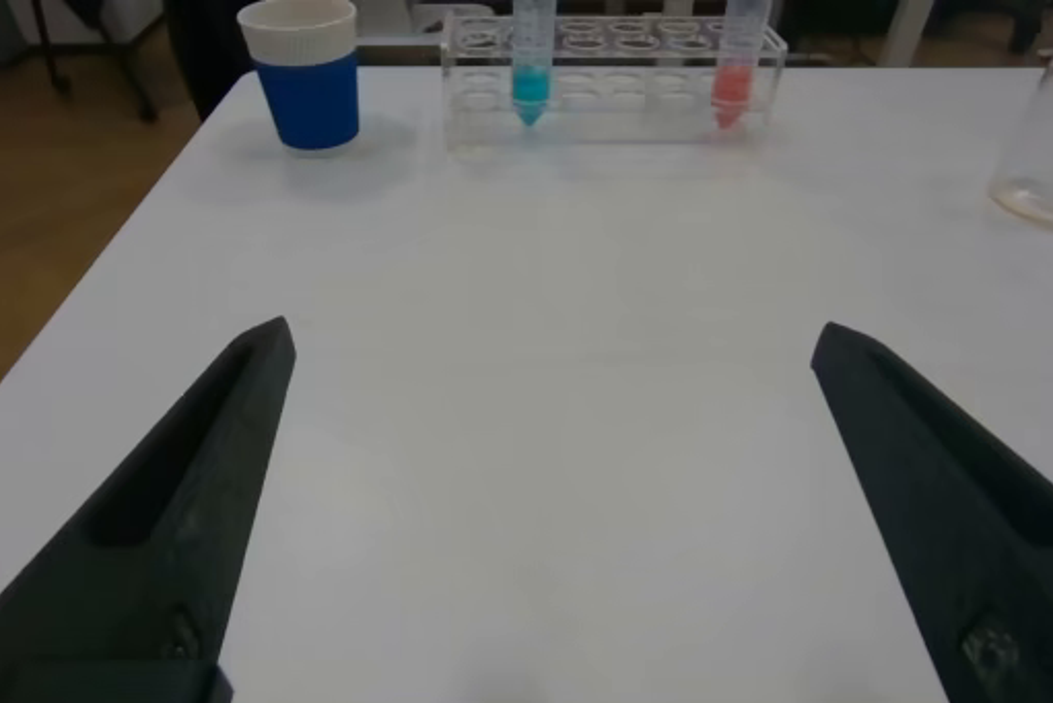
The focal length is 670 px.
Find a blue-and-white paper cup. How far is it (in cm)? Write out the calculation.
Pixel: (299, 31)
Endpoints: (257, 76), (354, 73)
Size in the image = sqrt((354 - 257)^2 + (76 - 73)^2) = 97 px
Physical size: about 6.4 cm
Depth = focal length * physical size / size in the image = 670 * 6.4 / 97 = 44.2 cm
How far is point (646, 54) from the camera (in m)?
0.479
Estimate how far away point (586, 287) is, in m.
0.374
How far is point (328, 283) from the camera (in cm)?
37.7
